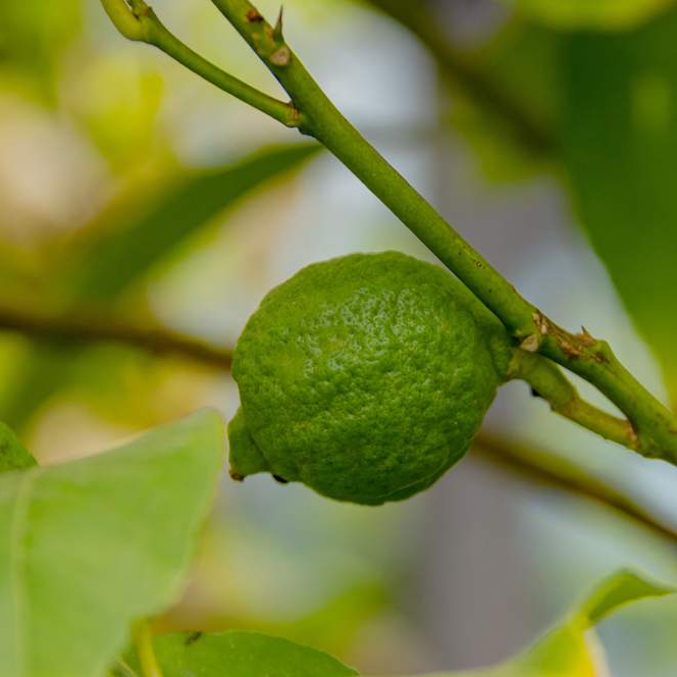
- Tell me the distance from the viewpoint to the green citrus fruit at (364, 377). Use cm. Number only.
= 27.8
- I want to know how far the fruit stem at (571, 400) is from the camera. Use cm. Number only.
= 28.1
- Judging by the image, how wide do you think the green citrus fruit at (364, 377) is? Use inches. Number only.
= 1.6
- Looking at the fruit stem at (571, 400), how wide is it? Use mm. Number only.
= 4
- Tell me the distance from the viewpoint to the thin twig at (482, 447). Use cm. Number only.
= 43.6
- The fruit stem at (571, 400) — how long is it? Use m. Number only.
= 0.025
